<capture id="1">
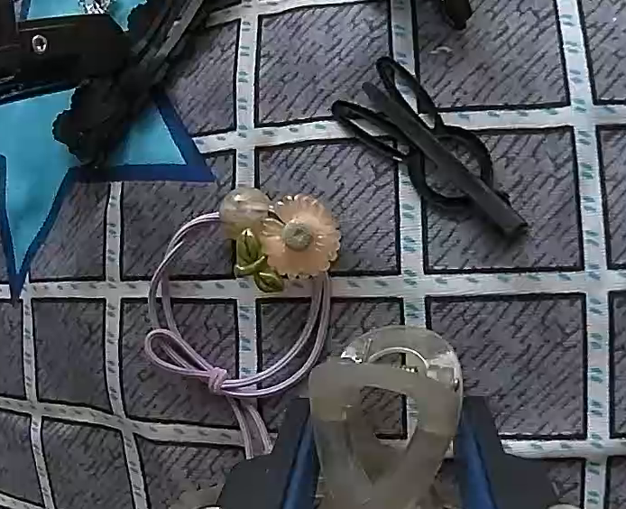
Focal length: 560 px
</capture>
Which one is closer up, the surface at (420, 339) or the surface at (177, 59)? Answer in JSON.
{"result": "surface at (420, 339)"}

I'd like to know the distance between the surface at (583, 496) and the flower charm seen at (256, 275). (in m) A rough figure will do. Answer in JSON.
{"result_m": 0.10}

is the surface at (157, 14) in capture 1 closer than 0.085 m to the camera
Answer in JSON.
{"result": false}

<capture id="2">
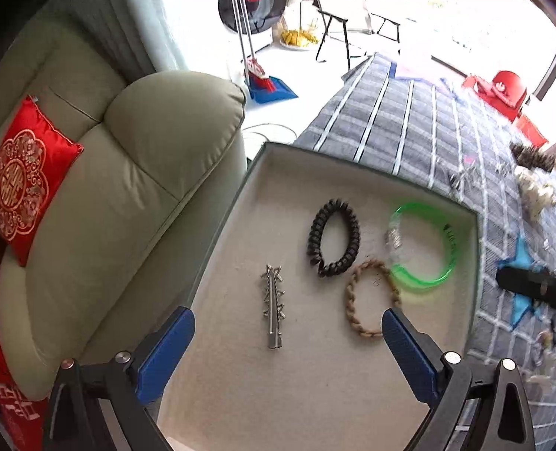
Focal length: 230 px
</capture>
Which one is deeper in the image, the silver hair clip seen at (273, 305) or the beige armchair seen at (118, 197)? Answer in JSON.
{"result": "beige armchair"}

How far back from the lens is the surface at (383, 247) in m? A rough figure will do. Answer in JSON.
{"result_m": 0.18}

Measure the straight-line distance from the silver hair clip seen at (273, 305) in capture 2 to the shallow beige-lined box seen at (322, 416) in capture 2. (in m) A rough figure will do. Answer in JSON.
{"result_m": 0.10}

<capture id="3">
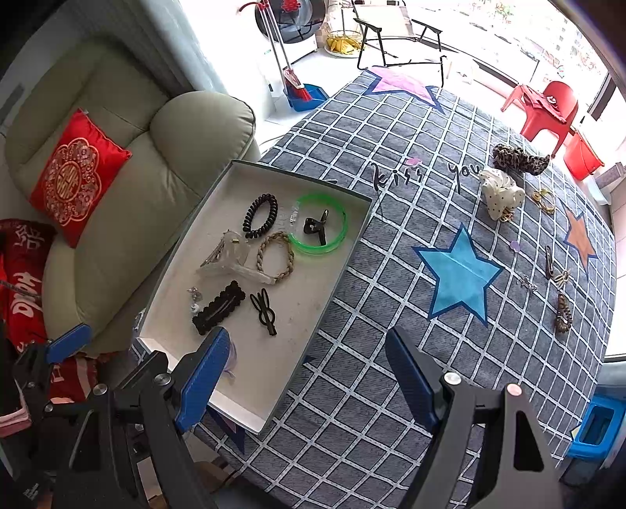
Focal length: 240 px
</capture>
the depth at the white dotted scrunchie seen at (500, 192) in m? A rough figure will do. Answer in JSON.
{"result_m": 0.23}

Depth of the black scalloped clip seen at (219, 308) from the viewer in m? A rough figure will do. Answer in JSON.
{"result_m": 0.28}

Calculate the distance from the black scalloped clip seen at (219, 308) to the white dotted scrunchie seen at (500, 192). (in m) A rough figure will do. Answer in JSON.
{"result_m": 0.40}

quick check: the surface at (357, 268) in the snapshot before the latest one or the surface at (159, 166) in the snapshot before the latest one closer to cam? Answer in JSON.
{"result": "surface at (357, 268) in the snapshot before the latest one"}

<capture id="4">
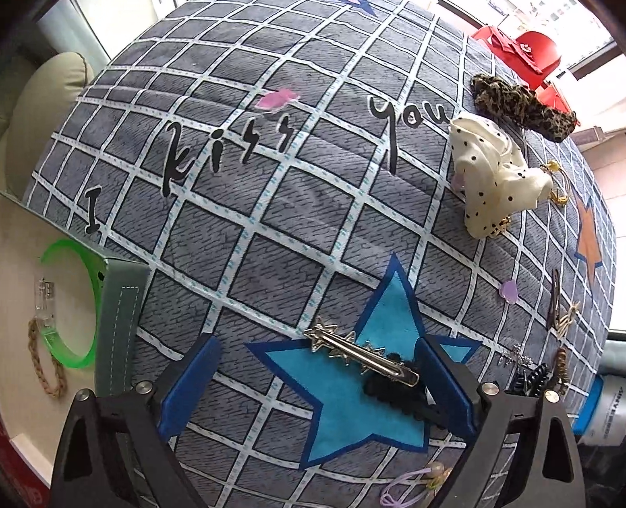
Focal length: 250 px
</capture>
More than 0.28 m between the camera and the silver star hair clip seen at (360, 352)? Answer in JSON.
{"result": false}

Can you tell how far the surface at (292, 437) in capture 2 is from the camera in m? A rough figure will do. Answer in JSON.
{"result_m": 0.12}

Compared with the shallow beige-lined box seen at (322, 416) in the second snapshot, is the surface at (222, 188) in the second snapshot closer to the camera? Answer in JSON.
{"result": false}

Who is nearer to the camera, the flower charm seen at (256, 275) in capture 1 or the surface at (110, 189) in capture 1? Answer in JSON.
{"result": "flower charm seen at (256, 275) in capture 1"}

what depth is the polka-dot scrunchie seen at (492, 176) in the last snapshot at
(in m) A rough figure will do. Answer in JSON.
{"result_m": 0.09}

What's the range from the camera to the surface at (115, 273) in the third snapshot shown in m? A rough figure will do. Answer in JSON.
{"result_m": 0.50}

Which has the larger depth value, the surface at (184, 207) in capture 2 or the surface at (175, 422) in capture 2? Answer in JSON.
{"result": "surface at (184, 207) in capture 2"}

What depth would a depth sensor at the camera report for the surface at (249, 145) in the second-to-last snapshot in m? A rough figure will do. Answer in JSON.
{"result_m": 0.52}

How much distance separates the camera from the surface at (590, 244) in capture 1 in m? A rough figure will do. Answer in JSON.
{"result_m": 0.12}

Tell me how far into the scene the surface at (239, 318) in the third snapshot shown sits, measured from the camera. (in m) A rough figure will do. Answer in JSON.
{"result_m": 0.28}

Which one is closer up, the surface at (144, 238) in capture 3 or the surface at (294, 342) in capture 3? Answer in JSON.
{"result": "surface at (294, 342) in capture 3"}

